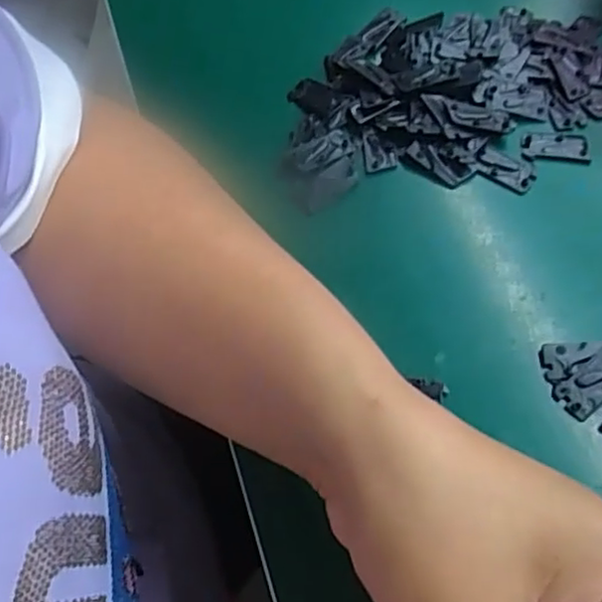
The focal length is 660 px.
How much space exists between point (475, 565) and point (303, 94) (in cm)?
27.5

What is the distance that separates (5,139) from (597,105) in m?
0.295

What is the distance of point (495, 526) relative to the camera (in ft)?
0.594

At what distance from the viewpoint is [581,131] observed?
13.61 inches

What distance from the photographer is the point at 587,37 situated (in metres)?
0.371

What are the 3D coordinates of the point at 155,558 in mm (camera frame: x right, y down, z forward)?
(-71, 126, 321)

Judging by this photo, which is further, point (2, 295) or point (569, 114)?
point (569, 114)

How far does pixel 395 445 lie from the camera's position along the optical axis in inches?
7.54

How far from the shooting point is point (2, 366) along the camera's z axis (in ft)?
0.611

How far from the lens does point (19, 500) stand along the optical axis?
0.185 metres

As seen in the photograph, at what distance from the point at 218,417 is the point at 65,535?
69 millimetres

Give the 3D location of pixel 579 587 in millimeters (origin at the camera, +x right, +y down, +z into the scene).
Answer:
(78, 80, 184)

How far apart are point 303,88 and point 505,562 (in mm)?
278

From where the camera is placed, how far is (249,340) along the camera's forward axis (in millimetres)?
222

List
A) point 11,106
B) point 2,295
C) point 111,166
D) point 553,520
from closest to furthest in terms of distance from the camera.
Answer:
1. point 553,520
2. point 2,295
3. point 11,106
4. point 111,166

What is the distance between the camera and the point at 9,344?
7.65 inches

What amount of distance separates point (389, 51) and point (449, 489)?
0.913ft

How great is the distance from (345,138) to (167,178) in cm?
12.7

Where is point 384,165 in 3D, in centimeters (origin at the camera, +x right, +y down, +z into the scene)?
(4.4, -7.1, 34.5)

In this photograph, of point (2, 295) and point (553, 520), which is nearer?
point (553, 520)

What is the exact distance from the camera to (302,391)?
20.8cm

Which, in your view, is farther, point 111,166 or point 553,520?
point 111,166

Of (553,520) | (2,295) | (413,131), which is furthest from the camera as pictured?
(413,131)
